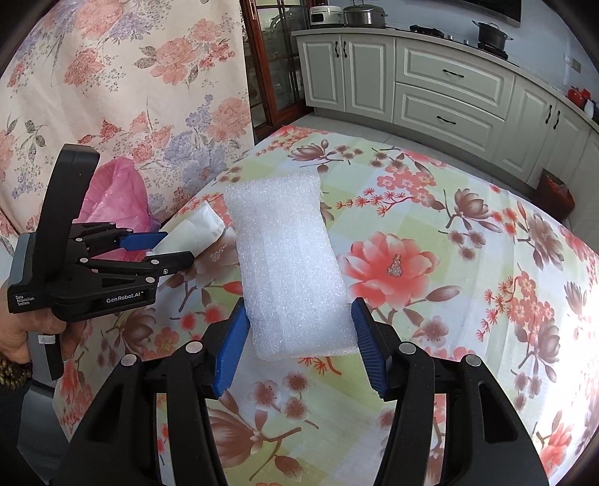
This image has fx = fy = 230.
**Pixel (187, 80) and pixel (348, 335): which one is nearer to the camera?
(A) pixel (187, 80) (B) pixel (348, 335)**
B

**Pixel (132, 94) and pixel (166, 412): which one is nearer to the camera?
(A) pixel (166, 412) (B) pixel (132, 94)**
A

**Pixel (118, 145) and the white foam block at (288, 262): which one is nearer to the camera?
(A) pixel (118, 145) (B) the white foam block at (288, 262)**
B

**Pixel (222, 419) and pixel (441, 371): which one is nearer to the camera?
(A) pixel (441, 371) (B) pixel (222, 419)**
A

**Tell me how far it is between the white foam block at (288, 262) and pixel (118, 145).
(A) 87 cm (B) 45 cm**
B

